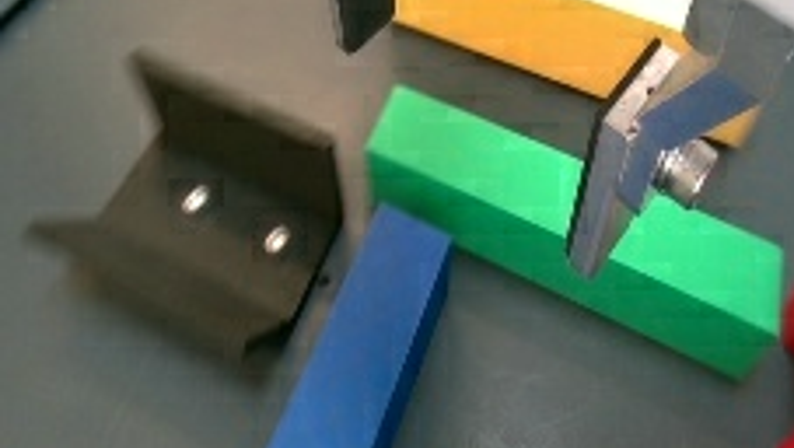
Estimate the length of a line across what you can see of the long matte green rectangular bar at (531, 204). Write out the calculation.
True size ≈ 19.8 cm
Edges: (374, 129), (778, 323)
Size in the image = √((778 − 374)² + (323 − 129)²) = 448 px
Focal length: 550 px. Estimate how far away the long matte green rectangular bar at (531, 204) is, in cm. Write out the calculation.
Distance from the camera = focal length × true size ÷ size in the image = 550 × 19.8 ÷ 448 = 24.3 cm
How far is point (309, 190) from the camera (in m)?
0.285
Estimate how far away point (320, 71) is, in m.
0.347
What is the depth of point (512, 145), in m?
0.276
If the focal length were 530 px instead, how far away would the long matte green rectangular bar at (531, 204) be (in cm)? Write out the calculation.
Distance from the camera = focal length × true size ÷ size in the image = 530 × 19.8 ÷ 448 = 23.4 cm
